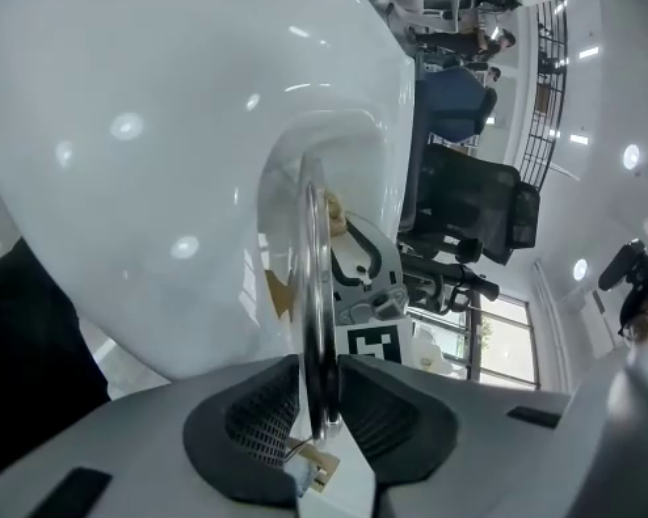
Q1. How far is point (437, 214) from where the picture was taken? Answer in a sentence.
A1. The depth of point (437, 214) is 35.1 inches.

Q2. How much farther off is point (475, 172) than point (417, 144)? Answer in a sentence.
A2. Point (475, 172) is farther from the camera than point (417, 144) by 11.3 inches.

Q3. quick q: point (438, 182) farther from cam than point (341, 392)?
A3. yes

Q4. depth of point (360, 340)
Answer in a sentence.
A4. In this image, the depth of point (360, 340) is roughly 7.2 inches.

